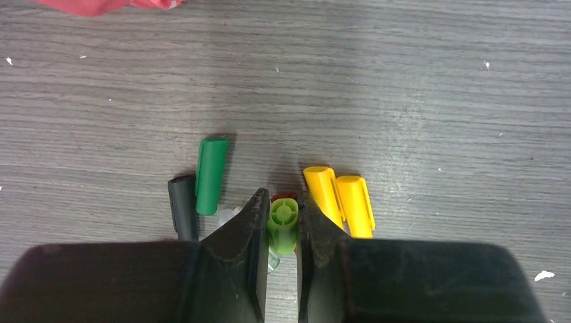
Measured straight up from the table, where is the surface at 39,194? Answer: Its height is 0.0 inches.
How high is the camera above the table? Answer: It's 5.6 inches up.
